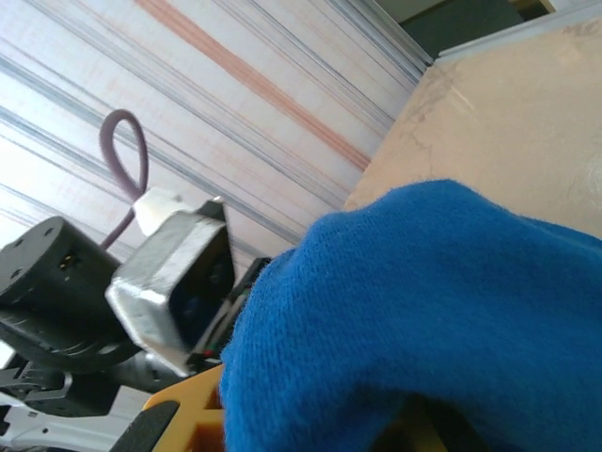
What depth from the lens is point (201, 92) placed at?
70.0cm

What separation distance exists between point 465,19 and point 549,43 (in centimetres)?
230.5

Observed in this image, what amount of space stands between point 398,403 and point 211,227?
0.348 ft

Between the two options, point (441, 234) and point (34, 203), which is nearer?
point (441, 234)

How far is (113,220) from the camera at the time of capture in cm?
69.7

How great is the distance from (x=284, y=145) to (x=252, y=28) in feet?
0.748

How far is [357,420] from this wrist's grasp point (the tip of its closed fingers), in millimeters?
37

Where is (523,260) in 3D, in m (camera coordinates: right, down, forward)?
(0.042, 0.007, 0.069)

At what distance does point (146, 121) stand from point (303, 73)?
32.1 centimetres

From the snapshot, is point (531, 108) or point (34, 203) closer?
point (531, 108)

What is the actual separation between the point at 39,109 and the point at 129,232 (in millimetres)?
254

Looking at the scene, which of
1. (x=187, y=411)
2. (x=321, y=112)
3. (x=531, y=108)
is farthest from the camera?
(x=321, y=112)

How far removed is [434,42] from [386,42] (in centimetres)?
218.1

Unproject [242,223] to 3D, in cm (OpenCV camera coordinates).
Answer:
(-11.8, 0.0, 77.5)

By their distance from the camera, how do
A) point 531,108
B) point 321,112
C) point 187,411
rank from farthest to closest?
point 321,112, point 531,108, point 187,411

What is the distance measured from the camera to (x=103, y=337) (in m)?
0.197

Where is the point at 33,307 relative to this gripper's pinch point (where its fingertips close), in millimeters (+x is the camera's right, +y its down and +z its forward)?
(-127, 6, 81)

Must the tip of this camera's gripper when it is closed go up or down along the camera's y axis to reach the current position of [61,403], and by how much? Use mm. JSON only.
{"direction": "down", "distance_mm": 81}

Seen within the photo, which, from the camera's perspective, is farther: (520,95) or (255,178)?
(255,178)

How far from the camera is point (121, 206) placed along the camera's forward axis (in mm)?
697

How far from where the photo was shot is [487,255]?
68mm

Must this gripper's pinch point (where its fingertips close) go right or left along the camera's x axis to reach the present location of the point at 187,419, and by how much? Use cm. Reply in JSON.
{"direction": "left", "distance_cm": 1.8}

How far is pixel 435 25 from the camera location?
8.923ft

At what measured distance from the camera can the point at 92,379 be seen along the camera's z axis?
0.238 meters

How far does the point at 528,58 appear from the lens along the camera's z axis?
0.527 m

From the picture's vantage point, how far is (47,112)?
0.629 m

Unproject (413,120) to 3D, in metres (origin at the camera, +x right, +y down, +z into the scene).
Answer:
(0.220, -0.199, 0.709)
